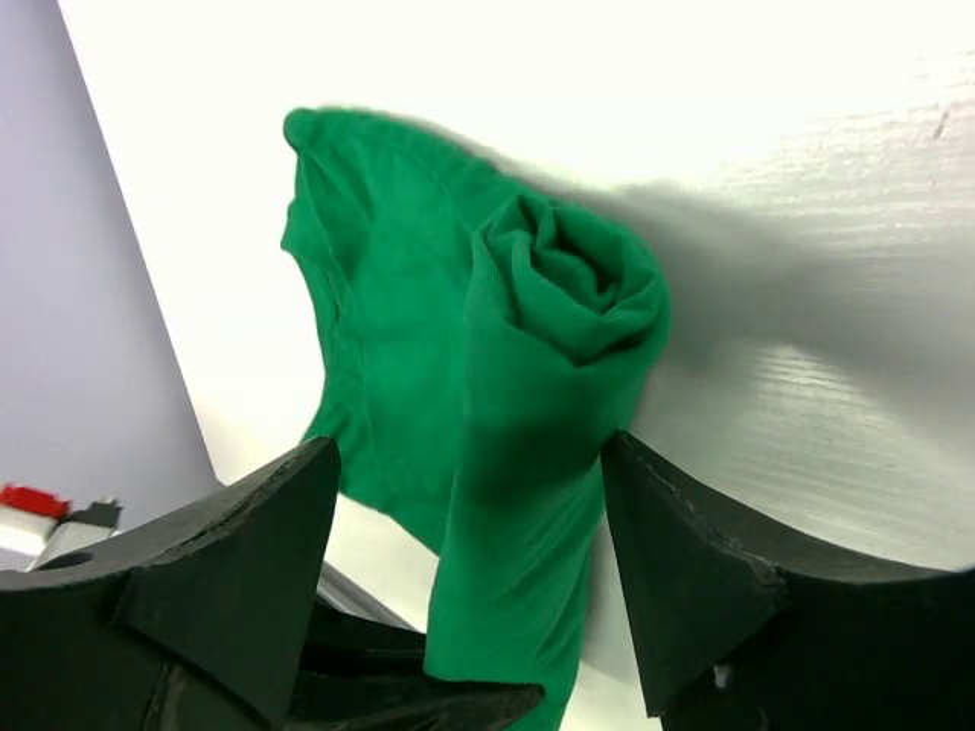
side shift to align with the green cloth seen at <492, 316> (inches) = right 0.2
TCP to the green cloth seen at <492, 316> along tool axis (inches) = 0.7
